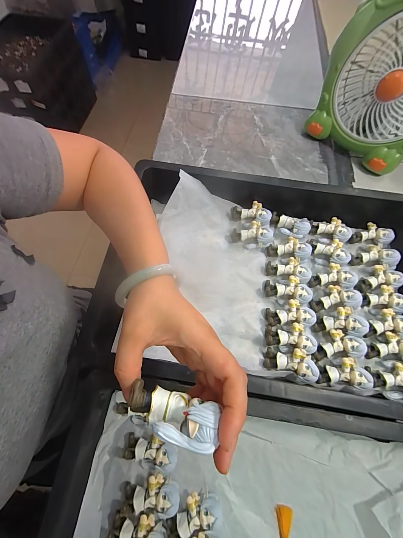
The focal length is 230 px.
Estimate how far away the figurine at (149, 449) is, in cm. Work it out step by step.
Edges: (124, 444), (177, 457)
Physical size ≈ 6.6 cm
Size in the image = √((177 − 124)² + (457 − 444)²) = 55 px
Depth = focal length × physical size / size in the image = 230 × 6.6 / 55 = 27.6 cm
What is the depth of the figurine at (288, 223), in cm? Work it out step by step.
Edges: (270, 221), (311, 228)
Physical size ≈ 6.8 cm
Size in the image = √((311 − 270)² + (228 − 221)²) = 42 px
Depth = focal length × physical size / size in the image = 230 × 6.8 / 42 = 37.2 cm
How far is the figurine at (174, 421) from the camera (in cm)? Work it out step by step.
Edges: (127, 403), (218, 431)
Physical size ≈ 5.9 cm
Size in the image = √((218 − 127)² + (431 − 403)²) = 95 px
Depth = focal length × physical size / size in the image = 230 × 5.9 / 95 = 14.3 cm
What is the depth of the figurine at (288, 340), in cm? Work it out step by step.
Edges: (265, 331), (317, 342)
Physical size ≈ 7.2 cm
Size in the image = √((317 − 265)² + (342 − 331)²) = 53 px
Depth = focal length × physical size / size in the image = 230 × 7.2 / 53 = 31.2 cm
